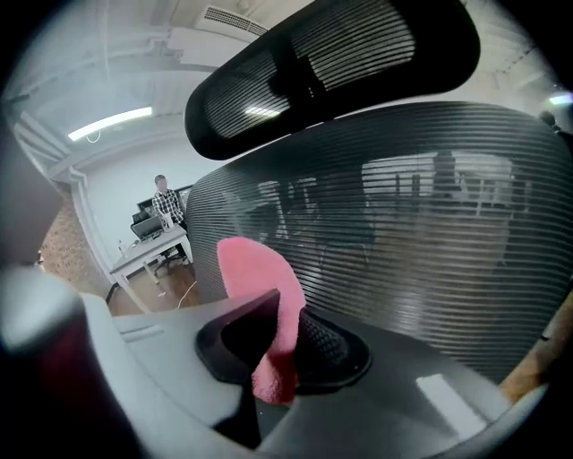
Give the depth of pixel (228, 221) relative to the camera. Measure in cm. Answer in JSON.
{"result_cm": 18.1}
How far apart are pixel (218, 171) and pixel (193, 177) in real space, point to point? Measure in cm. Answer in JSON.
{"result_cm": 355.1}
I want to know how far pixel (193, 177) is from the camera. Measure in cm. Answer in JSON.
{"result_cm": 280.5}
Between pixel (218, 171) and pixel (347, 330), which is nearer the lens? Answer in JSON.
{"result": "pixel (347, 330)"}
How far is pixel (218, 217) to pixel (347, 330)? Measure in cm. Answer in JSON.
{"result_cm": 20.3}
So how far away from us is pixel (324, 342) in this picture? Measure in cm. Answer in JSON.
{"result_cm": 6.4}
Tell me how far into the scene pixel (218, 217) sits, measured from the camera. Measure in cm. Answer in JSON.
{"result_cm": 19.3}
